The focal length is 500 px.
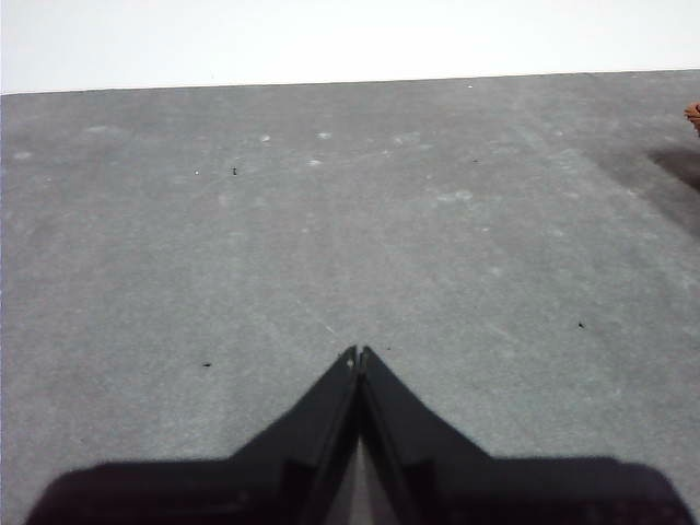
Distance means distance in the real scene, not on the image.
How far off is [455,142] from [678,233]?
225mm

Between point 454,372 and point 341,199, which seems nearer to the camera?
point 454,372

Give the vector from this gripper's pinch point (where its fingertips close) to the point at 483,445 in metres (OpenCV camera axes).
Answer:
(0.058, 0.057, 0.095)

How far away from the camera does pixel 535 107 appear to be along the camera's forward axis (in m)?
0.613

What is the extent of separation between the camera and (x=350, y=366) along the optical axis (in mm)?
116

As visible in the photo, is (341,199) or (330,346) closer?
(330,346)

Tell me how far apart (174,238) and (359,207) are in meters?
0.145

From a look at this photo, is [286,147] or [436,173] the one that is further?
[286,147]

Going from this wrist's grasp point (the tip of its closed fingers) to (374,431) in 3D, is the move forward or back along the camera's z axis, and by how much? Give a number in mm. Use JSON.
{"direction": "back", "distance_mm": 36}

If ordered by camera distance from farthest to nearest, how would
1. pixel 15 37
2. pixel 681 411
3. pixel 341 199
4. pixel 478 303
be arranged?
pixel 15 37, pixel 341 199, pixel 478 303, pixel 681 411

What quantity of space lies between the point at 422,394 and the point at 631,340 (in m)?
0.130

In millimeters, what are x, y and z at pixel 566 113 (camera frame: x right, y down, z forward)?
(249, -180, 600)

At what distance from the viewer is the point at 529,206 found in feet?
1.354

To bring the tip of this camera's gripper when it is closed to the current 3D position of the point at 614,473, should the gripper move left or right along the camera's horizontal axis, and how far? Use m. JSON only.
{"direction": "right", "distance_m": 0.028}

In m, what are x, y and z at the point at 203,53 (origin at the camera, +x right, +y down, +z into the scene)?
(-0.195, -0.267, 0.633)

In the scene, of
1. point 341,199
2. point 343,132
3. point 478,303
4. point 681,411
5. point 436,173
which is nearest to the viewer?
point 681,411

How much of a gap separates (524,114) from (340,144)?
0.779 feet

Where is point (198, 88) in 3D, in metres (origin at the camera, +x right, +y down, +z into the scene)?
(-0.210, -0.230, 0.655)

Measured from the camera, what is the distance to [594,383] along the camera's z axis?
259mm

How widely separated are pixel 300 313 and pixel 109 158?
0.296 meters

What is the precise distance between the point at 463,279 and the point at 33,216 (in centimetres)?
32.8

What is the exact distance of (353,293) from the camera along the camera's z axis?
31.5cm

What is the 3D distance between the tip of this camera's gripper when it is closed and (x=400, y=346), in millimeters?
149

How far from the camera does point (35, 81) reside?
62.0 cm

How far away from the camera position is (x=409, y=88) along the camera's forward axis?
0.670 m

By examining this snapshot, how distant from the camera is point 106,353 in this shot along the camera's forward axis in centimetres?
27.1

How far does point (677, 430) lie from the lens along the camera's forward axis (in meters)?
0.236
